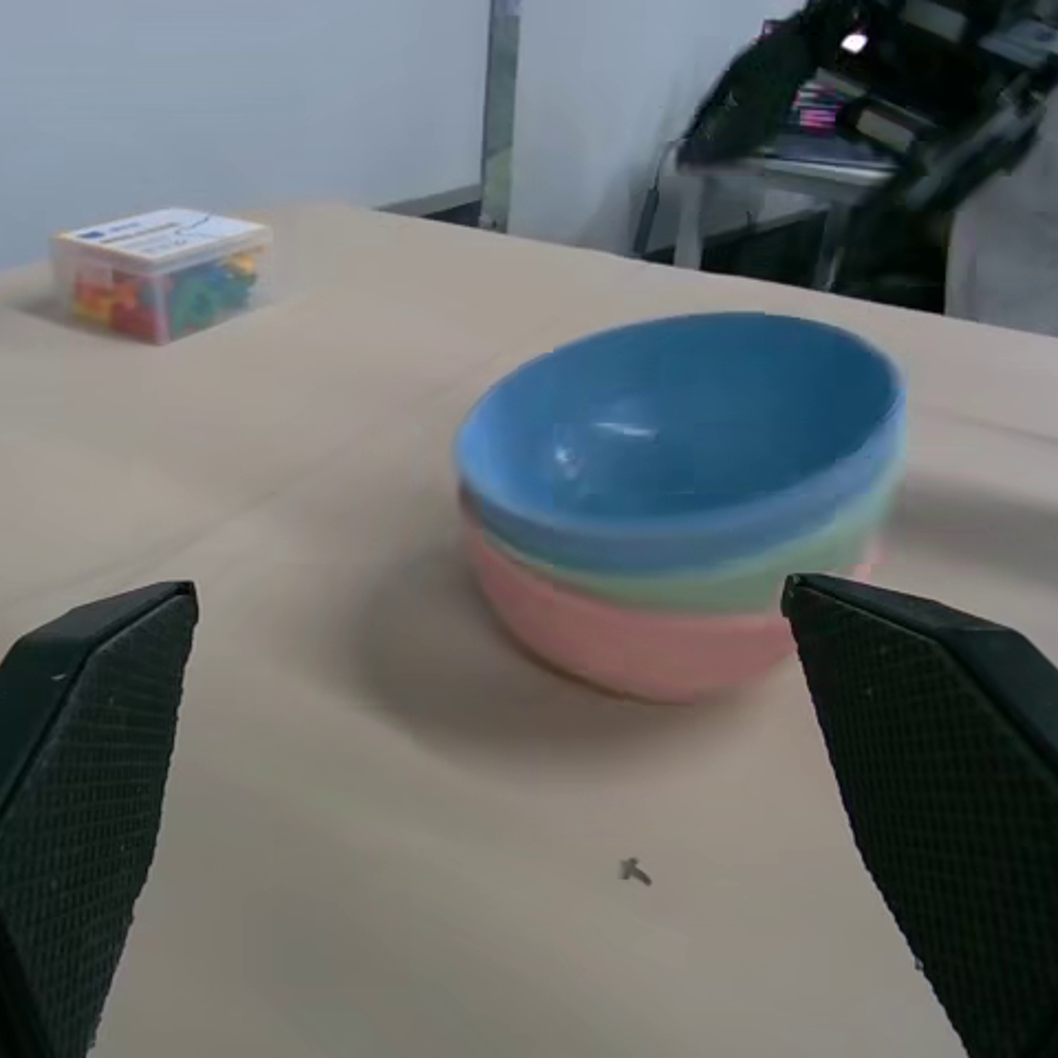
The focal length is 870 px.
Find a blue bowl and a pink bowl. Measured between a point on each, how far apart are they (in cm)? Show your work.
Blue bowl: pixel (688, 433), depth: about 32.6 cm
Pink bowl: pixel (646, 644), depth: about 25.3 cm
Difference across the image: about 7.9 cm
Depth difference = 32.6 - 25.3 = 7.3 cm
Straight-line distance = sqrt(difference across the image^2 + depth difference^2) = sqrt(7.9^2 + 7.3^2) = 10.8 cm
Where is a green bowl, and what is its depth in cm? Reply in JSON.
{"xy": [743, 578], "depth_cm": 23.1}
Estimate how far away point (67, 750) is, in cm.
6.7
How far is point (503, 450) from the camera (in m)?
0.306
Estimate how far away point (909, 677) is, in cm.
7.8
